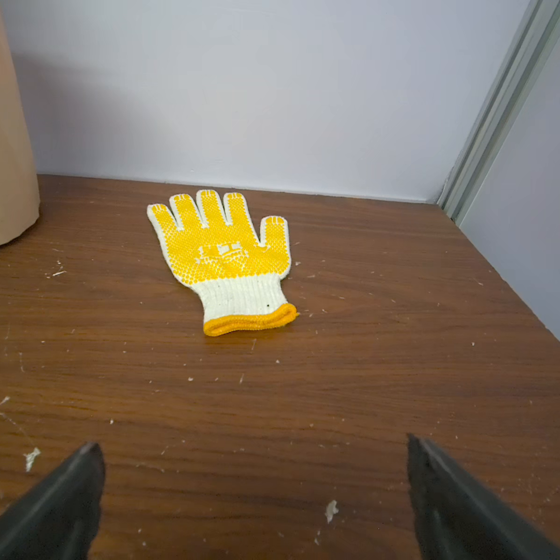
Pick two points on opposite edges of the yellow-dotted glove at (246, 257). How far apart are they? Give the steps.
Actual size: about 12.1 cm
Opposite edges: (170, 268), (289, 251)
Size in pixels = sqrt((289 - 170)^2 + (268 - 251)^2) = 120 px
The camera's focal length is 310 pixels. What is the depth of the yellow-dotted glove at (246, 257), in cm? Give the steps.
Depth = focal length * actual size / size in pixels = 310 * 12.1 / 120 = 31.3 cm
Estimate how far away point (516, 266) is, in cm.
36.9
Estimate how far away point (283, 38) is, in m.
0.373
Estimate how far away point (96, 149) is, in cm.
45.1
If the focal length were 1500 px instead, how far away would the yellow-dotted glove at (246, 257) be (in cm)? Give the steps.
Depth = focal length * actual size / size in pixels = 1500 * 12.1 / 120 = 151.2 cm
